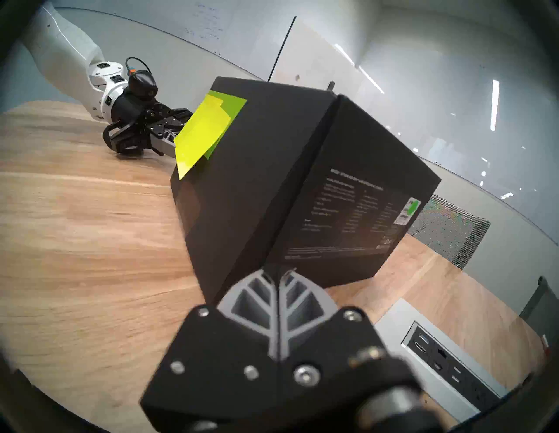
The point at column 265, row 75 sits 199.6 centimeters from the camera.
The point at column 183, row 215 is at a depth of 20.9 centimeters.
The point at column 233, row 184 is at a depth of 15.0 centimeters.
